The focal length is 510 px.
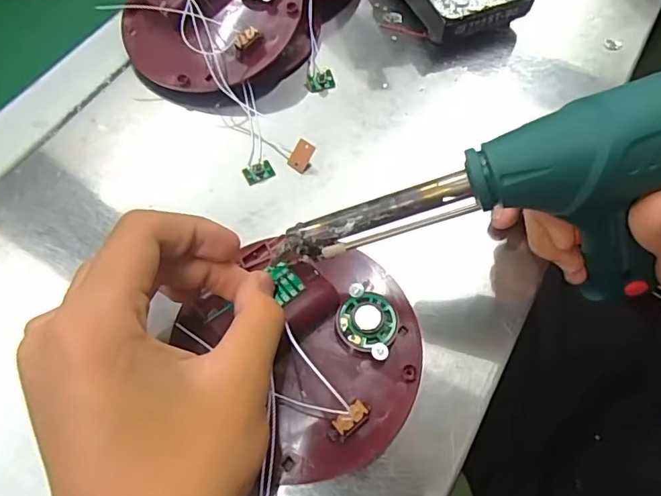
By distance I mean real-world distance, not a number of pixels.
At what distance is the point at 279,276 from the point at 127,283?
88mm

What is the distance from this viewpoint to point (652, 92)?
186 millimetres

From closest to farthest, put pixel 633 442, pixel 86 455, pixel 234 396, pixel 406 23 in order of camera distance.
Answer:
pixel 86 455, pixel 234 396, pixel 633 442, pixel 406 23

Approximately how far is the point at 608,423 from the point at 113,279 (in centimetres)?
32.1

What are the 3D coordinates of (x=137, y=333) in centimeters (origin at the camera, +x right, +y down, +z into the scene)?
(-6.5, 2.9, 17.2)

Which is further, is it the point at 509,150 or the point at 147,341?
the point at 509,150

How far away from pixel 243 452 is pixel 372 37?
299mm

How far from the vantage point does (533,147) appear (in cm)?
19.5

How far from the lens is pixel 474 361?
1.220 ft

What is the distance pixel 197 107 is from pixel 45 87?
0.327ft

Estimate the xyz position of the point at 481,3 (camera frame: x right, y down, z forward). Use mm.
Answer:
(108, -175, 365)

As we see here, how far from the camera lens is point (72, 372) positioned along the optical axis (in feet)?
0.527

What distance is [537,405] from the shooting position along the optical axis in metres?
0.353

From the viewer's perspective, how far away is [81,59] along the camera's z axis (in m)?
0.345

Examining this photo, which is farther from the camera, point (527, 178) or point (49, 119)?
point (49, 119)

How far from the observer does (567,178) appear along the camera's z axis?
19.2cm

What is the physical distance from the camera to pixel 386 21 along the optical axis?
37.6 cm

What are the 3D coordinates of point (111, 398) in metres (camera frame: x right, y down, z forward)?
(-0.069, 0.047, 0.160)

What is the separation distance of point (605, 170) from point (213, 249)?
0.158 metres

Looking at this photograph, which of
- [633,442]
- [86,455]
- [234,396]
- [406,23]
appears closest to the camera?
[86,455]

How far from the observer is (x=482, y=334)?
1.218 feet

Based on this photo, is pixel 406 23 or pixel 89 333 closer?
pixel 89 333

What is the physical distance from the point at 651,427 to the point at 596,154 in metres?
0.229
